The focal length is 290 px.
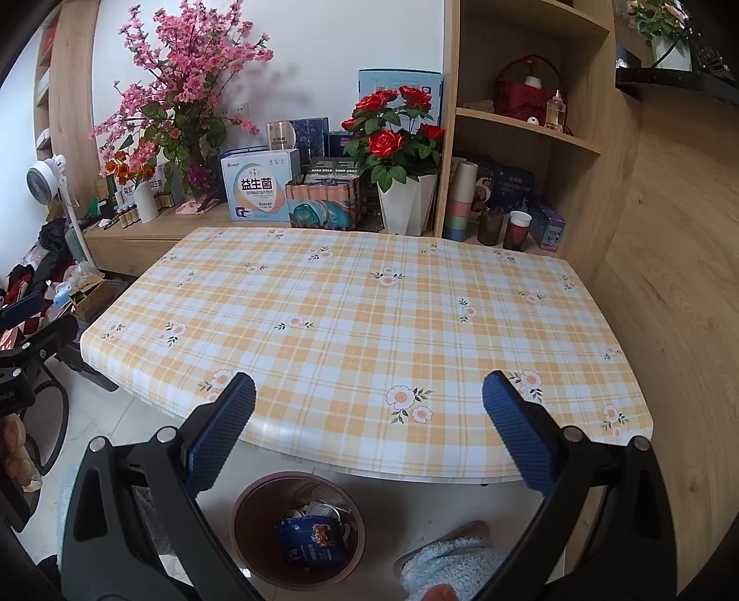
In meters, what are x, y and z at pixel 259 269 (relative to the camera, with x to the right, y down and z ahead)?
(-0.254, -0.062, 0.620)

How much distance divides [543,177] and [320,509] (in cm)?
127.4

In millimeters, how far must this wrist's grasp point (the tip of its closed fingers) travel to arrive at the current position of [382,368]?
295

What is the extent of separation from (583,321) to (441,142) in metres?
0.552

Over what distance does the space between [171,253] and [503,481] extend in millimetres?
948

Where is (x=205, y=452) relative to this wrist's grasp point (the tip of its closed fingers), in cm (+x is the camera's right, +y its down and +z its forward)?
(-5.2, 1.2, -6.1)

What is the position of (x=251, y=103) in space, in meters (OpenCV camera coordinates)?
(-0.490, -0.793, 0.904)

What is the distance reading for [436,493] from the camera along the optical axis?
2.135 feet

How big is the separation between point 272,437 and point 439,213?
2.068ft

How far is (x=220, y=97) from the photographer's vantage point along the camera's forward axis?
31.04 inches

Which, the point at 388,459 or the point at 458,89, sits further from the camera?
the point at 458,89

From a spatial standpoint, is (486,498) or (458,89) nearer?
(486,498)

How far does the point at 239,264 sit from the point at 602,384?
0.814 m

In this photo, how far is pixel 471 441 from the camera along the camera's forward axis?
0.317 metres

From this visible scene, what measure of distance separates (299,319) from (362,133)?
18.72 inches

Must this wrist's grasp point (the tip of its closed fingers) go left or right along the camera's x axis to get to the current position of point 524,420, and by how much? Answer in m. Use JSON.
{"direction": "right", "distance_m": 0.050}

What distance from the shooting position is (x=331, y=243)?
27.97 inches

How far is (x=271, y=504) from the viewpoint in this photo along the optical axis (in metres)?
0.505

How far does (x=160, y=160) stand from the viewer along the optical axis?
958mm

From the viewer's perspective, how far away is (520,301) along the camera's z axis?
544 millimetres

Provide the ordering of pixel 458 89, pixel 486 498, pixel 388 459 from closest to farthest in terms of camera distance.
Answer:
pixel 388 459
pixel 486 498
pixel 458 89

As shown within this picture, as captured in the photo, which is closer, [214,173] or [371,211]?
[371,211]

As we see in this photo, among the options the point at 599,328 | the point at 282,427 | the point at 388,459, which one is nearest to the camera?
the point at 388,459

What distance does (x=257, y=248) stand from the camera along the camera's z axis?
0.695 m

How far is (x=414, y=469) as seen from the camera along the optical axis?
0.300 m

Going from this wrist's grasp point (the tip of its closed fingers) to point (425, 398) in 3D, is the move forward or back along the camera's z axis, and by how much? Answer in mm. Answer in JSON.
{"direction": "forward", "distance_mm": 245}

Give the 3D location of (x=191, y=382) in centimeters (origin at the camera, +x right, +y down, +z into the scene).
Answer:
(-28.1, 13.6, 37.1)
